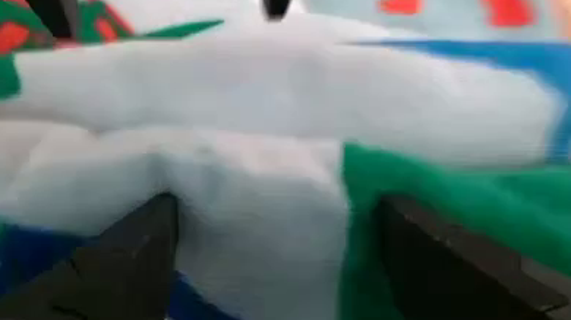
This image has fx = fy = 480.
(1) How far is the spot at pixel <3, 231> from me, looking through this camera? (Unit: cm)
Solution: 10.6 centimeters
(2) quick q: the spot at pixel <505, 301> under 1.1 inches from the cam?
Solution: no
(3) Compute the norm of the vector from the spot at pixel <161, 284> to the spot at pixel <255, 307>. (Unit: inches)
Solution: 1.5 inches
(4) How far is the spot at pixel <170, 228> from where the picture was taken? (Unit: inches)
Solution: 3.6 inches
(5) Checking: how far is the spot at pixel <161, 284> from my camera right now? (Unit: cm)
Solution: 8.8 centimeters
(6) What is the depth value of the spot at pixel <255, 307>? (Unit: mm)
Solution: 120 millimeters
